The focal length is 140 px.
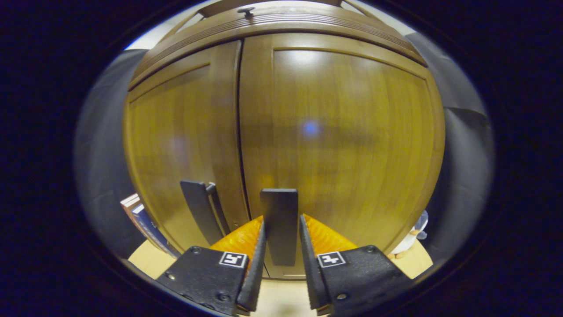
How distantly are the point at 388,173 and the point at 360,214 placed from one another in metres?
0.07

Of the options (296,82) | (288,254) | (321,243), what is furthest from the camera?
(288,254)

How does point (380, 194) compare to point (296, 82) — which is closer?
point (296, 82)

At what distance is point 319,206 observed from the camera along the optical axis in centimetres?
15.9

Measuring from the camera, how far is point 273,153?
0.14 metres

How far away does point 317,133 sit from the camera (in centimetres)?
13.1

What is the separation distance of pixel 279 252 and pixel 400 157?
0.21 m

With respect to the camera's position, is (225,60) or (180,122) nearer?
(225,60)

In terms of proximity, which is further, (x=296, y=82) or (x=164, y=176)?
(x=164, y=176)

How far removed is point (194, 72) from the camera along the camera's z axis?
0.11 meters

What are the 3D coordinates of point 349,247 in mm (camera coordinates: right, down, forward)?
(50, 72, 77)

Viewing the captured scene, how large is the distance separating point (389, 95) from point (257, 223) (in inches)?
8.64

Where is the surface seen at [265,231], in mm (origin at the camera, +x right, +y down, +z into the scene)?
(-17, 81, 127)

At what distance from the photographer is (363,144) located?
131mm

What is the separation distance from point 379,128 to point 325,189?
10.0cm

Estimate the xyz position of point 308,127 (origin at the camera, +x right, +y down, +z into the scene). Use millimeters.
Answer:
(25, -37, 129)

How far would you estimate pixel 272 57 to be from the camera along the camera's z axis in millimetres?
105

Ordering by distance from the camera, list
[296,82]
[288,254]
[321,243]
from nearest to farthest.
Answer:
1. [321,243]
2. [296,82]
3. [288,254]

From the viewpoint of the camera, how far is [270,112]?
126 millimetres

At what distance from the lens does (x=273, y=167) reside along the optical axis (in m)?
0.14

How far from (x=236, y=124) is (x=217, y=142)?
0.03m

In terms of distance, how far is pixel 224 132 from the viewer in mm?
132

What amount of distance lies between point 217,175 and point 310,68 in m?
0.17
